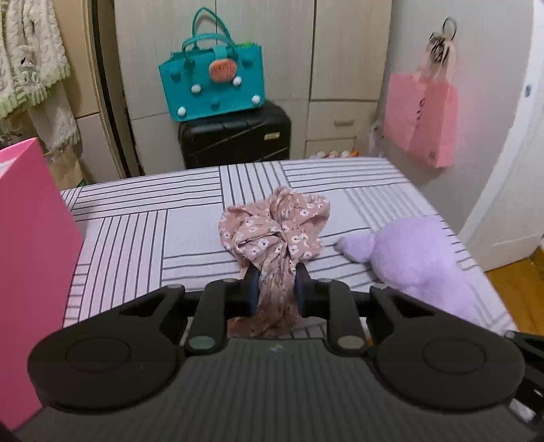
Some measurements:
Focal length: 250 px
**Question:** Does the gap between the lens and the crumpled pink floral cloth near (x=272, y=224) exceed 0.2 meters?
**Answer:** No.

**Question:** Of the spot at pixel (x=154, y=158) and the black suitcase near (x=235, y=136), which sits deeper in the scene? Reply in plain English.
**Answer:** Between the spot at pixel (x=154, y=158) and the black suitcase near (x=235, y=136), the object deeper in the scene is the spot at pixel (x=154, y=158).

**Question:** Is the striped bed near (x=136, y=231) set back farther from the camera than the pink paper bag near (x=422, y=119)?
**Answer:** No.

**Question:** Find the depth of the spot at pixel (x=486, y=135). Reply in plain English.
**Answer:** The z-distance from the camera to the spot at pixel (x=486, y=135) is 0.496 meters.

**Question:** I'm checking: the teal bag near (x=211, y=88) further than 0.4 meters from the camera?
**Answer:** Yes.

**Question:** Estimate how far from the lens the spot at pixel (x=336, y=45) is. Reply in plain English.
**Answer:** The estimated depth of the spot at pixel (x=336, y=45) from the camera is 0.806 meters.

